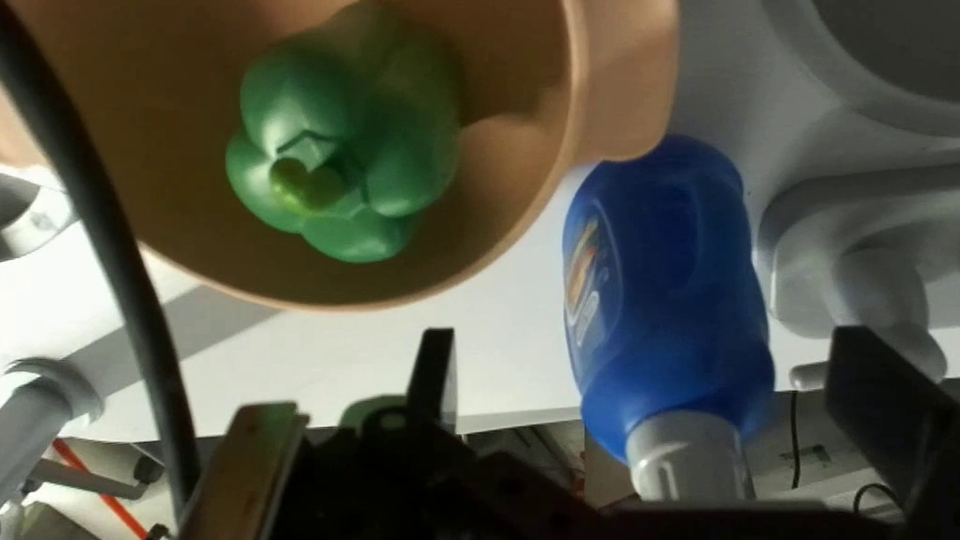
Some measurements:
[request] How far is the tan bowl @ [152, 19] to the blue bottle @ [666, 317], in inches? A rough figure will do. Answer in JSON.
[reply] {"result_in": 6}
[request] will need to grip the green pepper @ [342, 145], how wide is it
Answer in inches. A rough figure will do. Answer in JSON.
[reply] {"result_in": 2}
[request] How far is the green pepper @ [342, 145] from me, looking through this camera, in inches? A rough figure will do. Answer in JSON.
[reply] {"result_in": 5}
